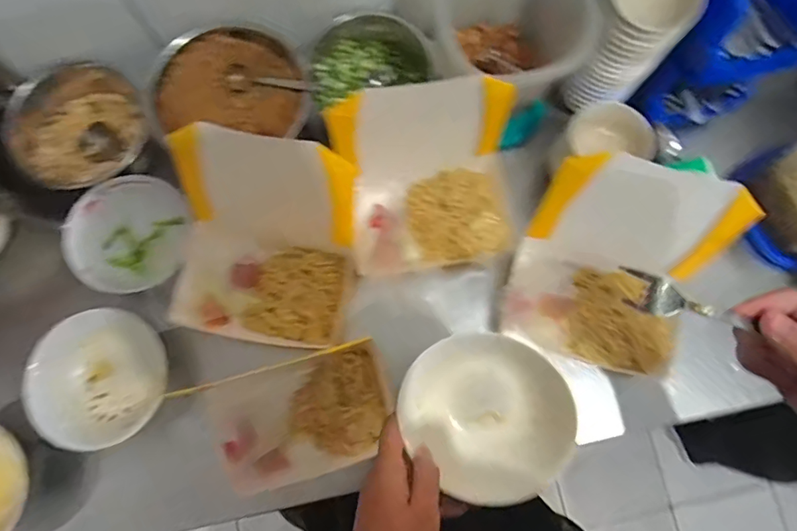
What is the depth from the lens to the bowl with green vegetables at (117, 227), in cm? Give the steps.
Opposite edges: (60, 230), (189, 230)
Physical size across the line of sight ≈ 16.6 cm
Apparent size = 189 - 60 = 129 px
Focal length ≈ 480 px
Depth = focal length * physical size / apparent size = 480 * 16.6 / 129 = 61.8 cm
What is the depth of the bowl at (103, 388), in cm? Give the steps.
Opposite edges: (22, 377), (168, 377)
Physical size across the line of sight ≈ 17.7 cm
Apparent size = 168 - 22 = 146 px
Depth = focal length * physical size / apparent size = 480 * 17.7 / 146 = 58.2 cm
